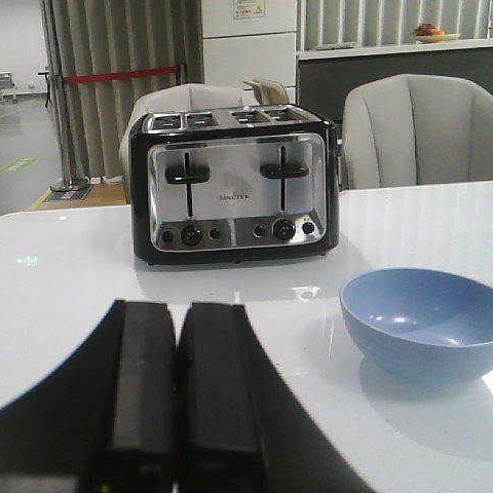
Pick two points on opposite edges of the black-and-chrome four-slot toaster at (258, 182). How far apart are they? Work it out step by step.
True span ≈ 25.2 cm
Opposite edges: (130, 188), (336, 179)
Apparent span = √((336 - 130)² + (188 - 179)²) = 206 px
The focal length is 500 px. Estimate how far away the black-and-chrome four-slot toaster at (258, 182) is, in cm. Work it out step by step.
Distance from the camera = focal length × true span / apparent span = 500 × 25.2 / 206 = 61.2 cm
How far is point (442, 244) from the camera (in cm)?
66.8
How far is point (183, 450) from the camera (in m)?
0.074
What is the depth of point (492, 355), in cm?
35.8
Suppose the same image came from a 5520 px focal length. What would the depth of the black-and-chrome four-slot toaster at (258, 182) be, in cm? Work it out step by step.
Distance from the camera = focal length × true span / apparent span = 5520 × 25.2 / 206 = 675.3 cm
